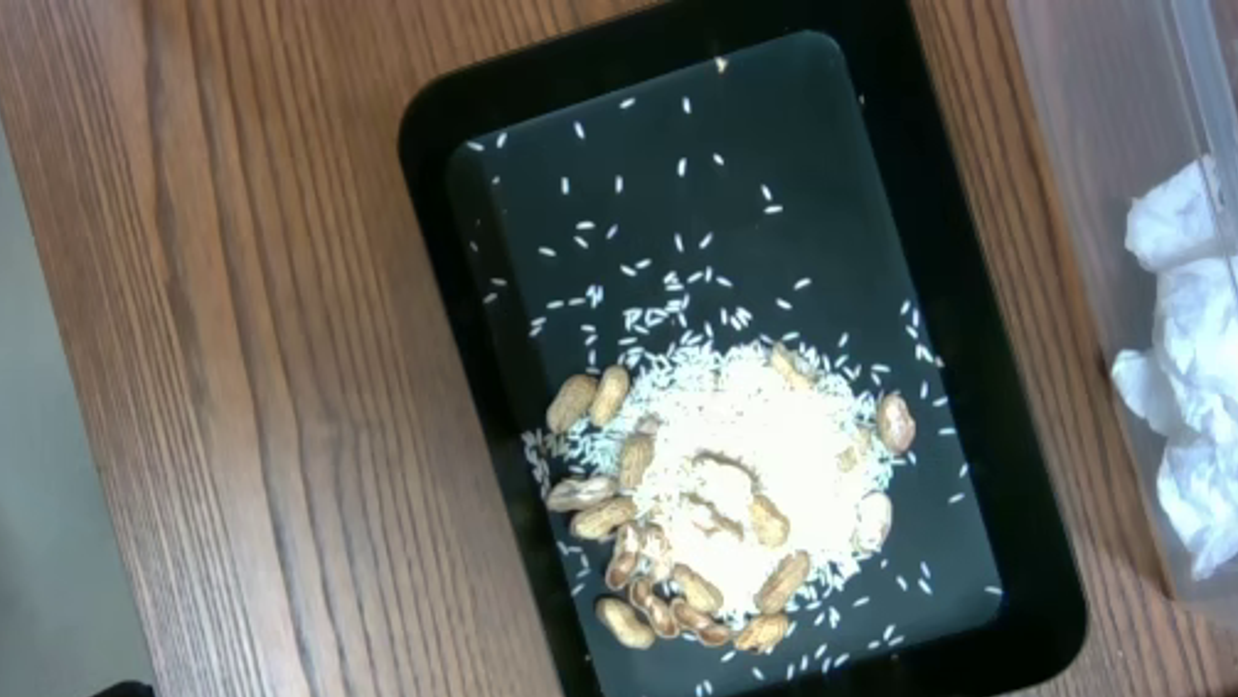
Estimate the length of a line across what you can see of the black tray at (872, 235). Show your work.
Real size ≈ 19.3 cm
Edges: (493, 450), (993, 301)
Size in the image = sqrt((993 - 493)^2 + (450 - 301)^2) = 522 px
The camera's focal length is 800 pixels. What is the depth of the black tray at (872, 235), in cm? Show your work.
Depth = focal length * real size / size in the image = 800 * 19.3 / 522 = 29.6 cm
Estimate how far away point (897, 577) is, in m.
0.320
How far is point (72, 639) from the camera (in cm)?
116.2
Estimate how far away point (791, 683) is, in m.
0.325
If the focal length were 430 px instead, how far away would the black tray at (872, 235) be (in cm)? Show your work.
Depth = focal length * real size / size in the image = 430 * 19.3 / 522 = 15.9 cm
